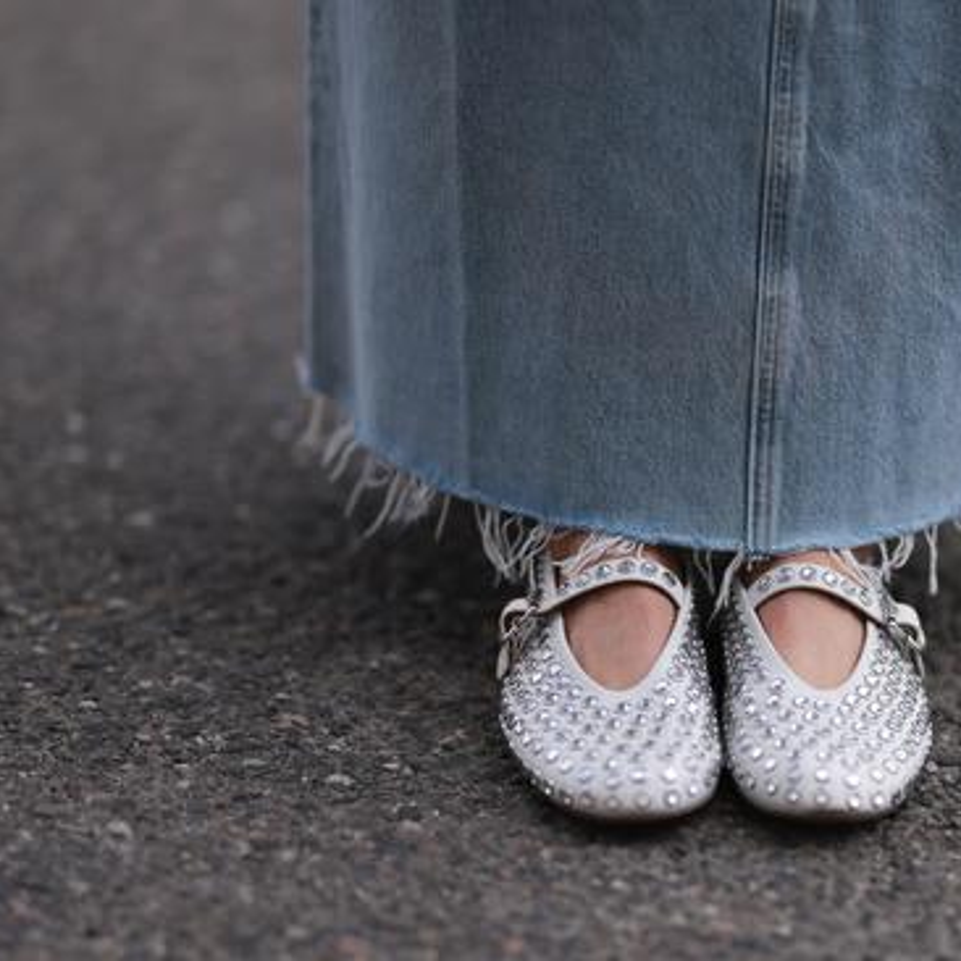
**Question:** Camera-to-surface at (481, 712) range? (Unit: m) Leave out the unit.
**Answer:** 1.37

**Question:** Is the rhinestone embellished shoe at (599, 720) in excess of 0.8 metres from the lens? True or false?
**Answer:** true

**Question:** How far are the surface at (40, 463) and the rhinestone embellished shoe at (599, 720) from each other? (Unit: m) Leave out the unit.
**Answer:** 0.46

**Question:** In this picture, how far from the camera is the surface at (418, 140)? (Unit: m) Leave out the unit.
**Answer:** 1.31

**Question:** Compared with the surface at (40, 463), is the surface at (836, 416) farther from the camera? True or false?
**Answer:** false

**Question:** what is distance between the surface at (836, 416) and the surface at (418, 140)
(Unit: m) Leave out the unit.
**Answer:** 0.22

